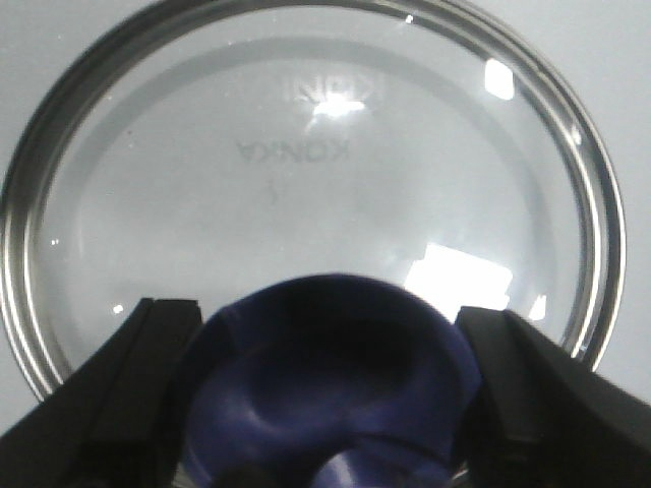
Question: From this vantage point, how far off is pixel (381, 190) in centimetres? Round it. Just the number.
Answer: 16

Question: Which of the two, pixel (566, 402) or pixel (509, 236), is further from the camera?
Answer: pixel (509, 236)

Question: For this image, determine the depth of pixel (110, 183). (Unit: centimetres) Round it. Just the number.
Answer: 16

